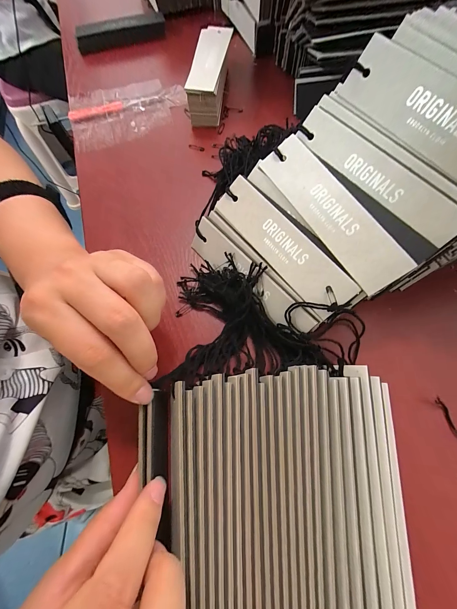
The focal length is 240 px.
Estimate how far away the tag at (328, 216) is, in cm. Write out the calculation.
Edges: (279, 147), (395, 281)
Real span ≈ 12.1 cm
Span in pixels = √((395 - 279)² + (281 - 147)²) = 177 px
Depth = focal length · real span / span in pixels = 240 · 12.1 / 177 = 16.4 cm
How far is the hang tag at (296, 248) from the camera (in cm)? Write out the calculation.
Edges: (231, 188), (345, 303)
Real span ≈ 12.1 cm
Span in pixels = √((345 - 231)² + (303 - 188)²) = 162 px
Depth = focal length · real span / span in pixels = 240 · 12.1 / 162 = 17.9 cm
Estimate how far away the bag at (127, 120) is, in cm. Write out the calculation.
Edges: (70, 125), (187, 101)
Real span ≈ 14.6 cm
Span in pixels = √((187 - 70)² + (125 - 101)²) = 119 px
Depth = focal length · real span / span in pixels = 240 · 14.6 / 119 = 29.4 cm
